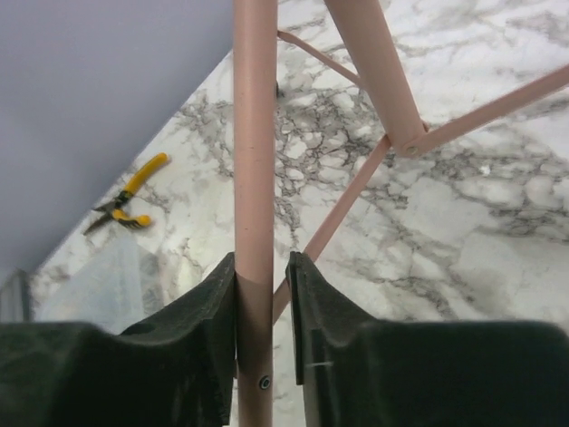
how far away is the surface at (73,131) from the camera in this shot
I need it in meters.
Close to 0.53 m.
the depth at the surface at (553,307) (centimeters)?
It's 18 cm away.
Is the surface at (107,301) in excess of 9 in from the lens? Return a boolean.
True
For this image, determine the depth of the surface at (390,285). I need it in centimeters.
Estimated at 23 cm.
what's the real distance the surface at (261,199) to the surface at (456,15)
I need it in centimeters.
roughly 33 cm
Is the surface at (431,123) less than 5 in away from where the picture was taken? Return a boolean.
False
